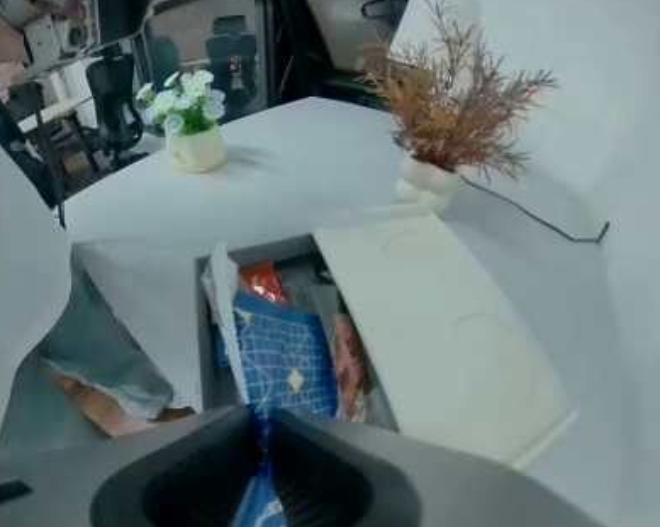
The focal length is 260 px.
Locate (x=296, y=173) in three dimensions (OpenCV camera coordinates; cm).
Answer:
(-6.0, -17.3, 48.0)

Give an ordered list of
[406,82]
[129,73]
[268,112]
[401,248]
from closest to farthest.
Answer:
[401,248]
[406,82]
[268,112]
[129,73]

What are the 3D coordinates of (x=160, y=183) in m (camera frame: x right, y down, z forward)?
(-0.319, -0.164, 0.414)

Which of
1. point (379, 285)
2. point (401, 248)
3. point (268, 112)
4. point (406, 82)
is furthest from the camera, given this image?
point (268, 112)

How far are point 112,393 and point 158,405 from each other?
7.19 inches

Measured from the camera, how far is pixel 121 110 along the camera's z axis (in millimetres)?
1323

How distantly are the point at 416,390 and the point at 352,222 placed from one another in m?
0.165

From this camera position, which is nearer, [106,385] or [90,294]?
[90,294]

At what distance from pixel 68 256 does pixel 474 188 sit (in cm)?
71.6

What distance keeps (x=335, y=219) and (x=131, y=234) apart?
11.97 inches

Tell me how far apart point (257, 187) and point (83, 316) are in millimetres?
360

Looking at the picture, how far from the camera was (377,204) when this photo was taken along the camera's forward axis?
0.438 metres

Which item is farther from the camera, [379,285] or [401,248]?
[401,248]

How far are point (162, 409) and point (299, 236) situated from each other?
0.829 metres

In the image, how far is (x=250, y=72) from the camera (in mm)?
2189

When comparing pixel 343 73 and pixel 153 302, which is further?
pixel 343 73

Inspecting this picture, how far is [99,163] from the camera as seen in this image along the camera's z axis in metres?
1.783

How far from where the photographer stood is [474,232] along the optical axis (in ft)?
1.404

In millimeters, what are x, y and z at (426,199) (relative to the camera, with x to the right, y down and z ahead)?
(154, -101, 410)

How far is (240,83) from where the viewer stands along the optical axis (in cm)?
228.7

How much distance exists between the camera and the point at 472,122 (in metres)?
0.300

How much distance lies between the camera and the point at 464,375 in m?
0.172

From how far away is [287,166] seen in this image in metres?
0.498
